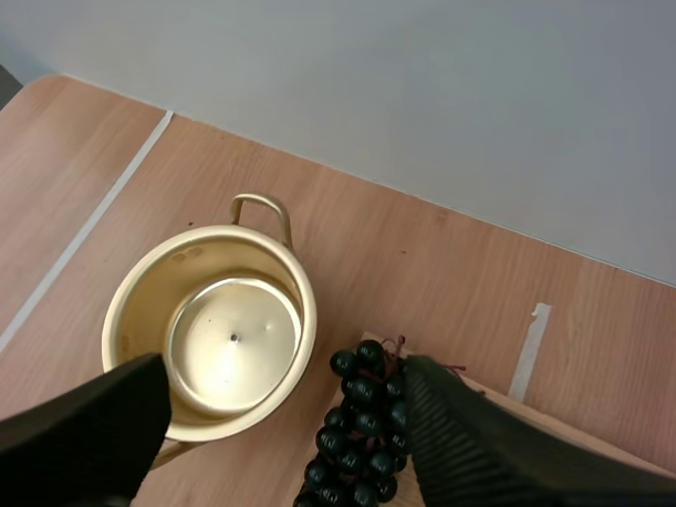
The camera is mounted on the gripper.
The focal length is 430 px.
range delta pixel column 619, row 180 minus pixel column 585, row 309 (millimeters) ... -77
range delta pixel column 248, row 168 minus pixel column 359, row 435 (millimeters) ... 157
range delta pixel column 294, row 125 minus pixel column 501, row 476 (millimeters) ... 353
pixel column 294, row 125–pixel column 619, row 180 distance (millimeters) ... 274
